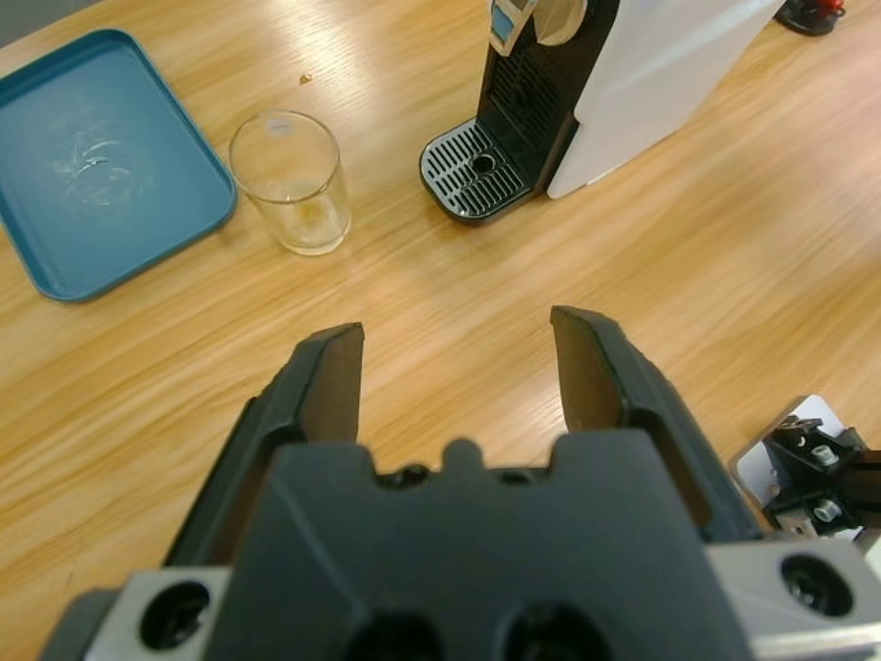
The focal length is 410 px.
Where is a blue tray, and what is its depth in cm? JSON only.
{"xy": [114, 182], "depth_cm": 34.0}
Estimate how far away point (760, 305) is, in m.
0.373
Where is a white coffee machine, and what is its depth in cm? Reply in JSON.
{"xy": [592, 79], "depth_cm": 23.9}
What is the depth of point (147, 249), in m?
0.330
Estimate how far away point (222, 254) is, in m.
0.336
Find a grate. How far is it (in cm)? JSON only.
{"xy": [470, 175], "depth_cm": 34.8}
